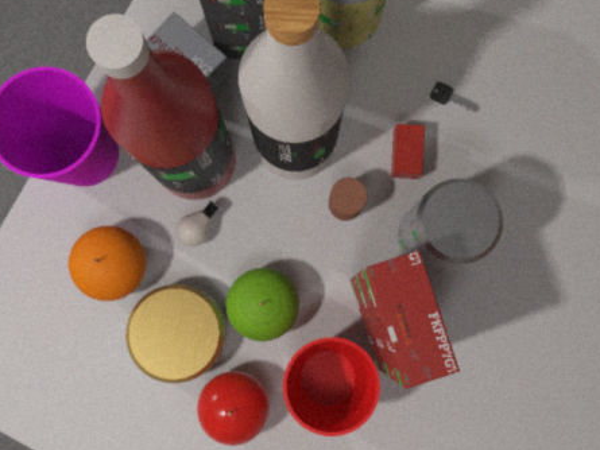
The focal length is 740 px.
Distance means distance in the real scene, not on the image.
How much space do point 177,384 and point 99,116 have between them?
24.8 cm

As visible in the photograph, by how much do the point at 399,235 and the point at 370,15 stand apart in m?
0.19

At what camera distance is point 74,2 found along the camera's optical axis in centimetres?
168.4

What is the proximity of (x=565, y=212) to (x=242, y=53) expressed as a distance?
0.33 metres

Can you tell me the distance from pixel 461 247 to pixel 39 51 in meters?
1.38

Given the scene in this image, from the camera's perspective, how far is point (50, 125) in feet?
2.19

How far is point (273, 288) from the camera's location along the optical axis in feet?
2.04

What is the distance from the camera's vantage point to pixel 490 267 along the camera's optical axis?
68.0 cm

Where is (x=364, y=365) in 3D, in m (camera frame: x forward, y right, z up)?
(0.612, 0.053, -0.116)

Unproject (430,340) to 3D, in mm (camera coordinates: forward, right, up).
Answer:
(496, 87, -77)

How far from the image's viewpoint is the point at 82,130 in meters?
0.69

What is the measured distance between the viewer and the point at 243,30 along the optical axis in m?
0.63

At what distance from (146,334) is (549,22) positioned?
473mm

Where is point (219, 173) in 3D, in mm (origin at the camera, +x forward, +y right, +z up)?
(629, -68, 44)

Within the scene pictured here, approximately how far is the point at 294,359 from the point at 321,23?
292 millimetres

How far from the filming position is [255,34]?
63.7 centimetres

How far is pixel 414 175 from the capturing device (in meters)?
0.67

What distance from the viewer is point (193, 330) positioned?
639 mm
